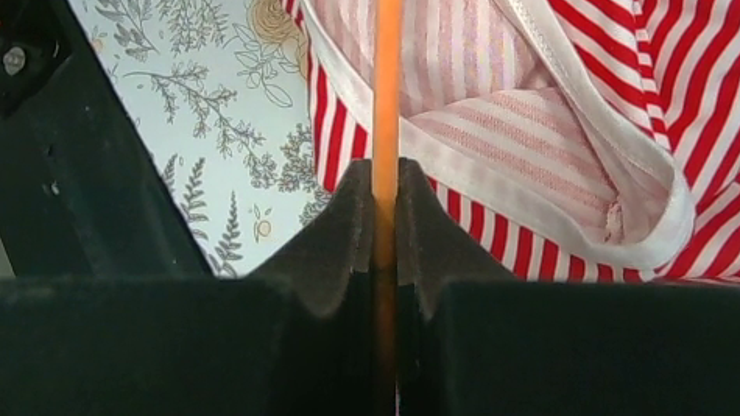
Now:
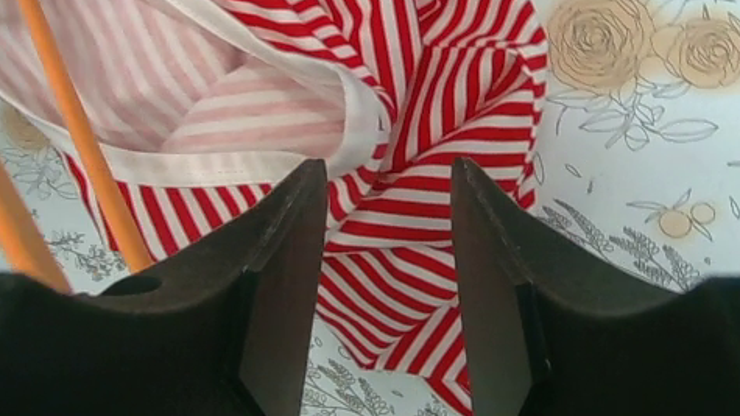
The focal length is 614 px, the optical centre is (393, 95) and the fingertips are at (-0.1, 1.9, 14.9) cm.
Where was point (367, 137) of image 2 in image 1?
[668, 248]
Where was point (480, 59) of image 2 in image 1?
out of view
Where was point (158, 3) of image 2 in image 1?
out of view
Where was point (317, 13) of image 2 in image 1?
[651, 86]
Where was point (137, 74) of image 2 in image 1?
[432, 40]
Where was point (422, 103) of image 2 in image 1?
[696, 231]
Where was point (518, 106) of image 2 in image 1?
out of view
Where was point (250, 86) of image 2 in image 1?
[532, 113]
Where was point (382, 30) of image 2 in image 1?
[712, 142]
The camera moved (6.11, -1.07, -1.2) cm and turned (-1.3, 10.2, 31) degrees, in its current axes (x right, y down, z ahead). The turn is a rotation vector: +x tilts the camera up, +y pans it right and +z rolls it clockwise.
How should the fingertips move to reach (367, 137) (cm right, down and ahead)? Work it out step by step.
In image 1: (668, 248)
Lens distortion: small
With the camera's turn undone = (668, 248) rotated by (1.3, -10.2, -31) degrees = (582, 100)
Disparity in x = 582 - 367 = 215 px
Pixels from centre = 582 - 393 = 189 px
Depth = (focal length * move right - pixels from centre * move ahead) / disparity = (614 * 6.11 - 189 * (-1.2)) / 215 = (3751.54 - (-226.8)) / 215 = 3978.34 / 215 = 18.5 cm
Right of the camera = (x - centre x) * depth / focal length = (367 - 393) * 18.5 / 614 = -0.8 cm
Down from the camera = (y - centre y) * depth / focal length = (137 - 95) * 18.5 / 614 = 1.3 cm
From the fingertips = (right, down, depth) - fingertips = (-0.8, 1.3, 18.5) - (-0.1, 1.9, 14.9) = (-0.7, -0.6, 3.6) cm
If I closed now, would that point be between the fingertips? no
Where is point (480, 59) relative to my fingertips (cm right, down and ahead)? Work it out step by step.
In image 1: out of view, so can't triangulate
Depth ~ 21.5 cm
Right of the camera = (x - centre x) * depth / focal length = (480 - 393) * 21.5 / 614 = 3.0 cm
Down from the camera = (y - centre y) * depth / focal length = (59 - 95) * 21.5 / 614 = -1.3 cm
From the fingertips = (right, down, depth) - fingertips = (3.0, -1.3, 21.5) - (-0.1, 1.9, 14.9) = (3.1, -3.2, 6.6) cm
If I closed now, would that point be between the fingertips? no
